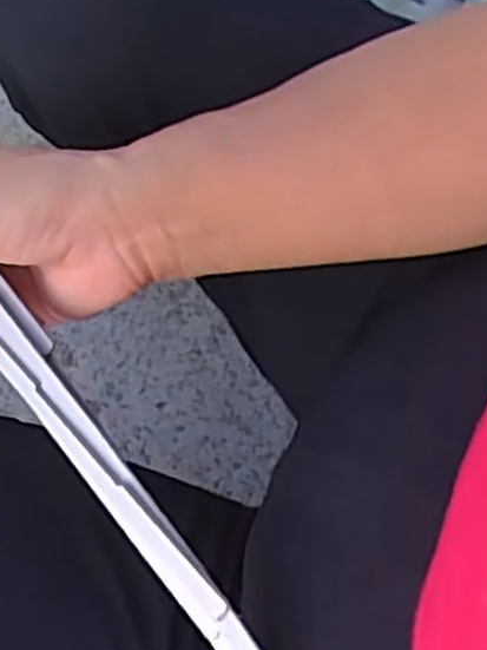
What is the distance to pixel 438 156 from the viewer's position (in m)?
0.311

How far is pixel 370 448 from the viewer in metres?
0.317

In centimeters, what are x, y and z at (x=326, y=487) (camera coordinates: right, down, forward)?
(2.8, 5.7, 32.4)

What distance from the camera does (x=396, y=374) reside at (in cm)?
32.7

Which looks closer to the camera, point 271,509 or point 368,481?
point 368,481

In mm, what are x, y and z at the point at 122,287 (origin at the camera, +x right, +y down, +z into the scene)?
(-46, -14, 333)

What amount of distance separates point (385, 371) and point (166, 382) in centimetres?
44.7

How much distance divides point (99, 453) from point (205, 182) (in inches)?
4.15

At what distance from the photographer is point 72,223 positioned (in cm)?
31.3

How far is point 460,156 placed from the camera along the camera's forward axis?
312mm

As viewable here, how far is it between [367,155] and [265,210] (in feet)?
0.131

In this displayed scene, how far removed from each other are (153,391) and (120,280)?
434 mm

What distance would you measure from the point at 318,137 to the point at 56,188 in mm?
95

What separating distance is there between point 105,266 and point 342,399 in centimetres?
10.1

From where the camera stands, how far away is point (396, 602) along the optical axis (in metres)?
0.298

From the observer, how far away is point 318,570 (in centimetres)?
31.7

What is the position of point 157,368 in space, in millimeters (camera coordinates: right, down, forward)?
(-75, 37, 763)

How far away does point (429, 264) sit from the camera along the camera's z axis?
1.148 feet

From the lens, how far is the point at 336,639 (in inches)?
12.11
